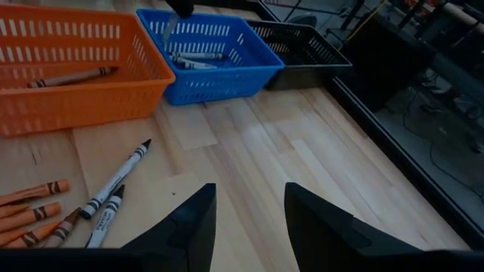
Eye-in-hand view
(1) After spinning the image half a turn, is the orange basket @ 29,43 on the right-hand side?
Solution: Yes.
(2) If you ran np.flipud on the photo, which side would the crayon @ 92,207 appear on, right or left?
Solution: Left.
(3) To line up the gripper with the crayon, which way, right or left, should the gripper be moved in the camera's view?
Solution: Left.
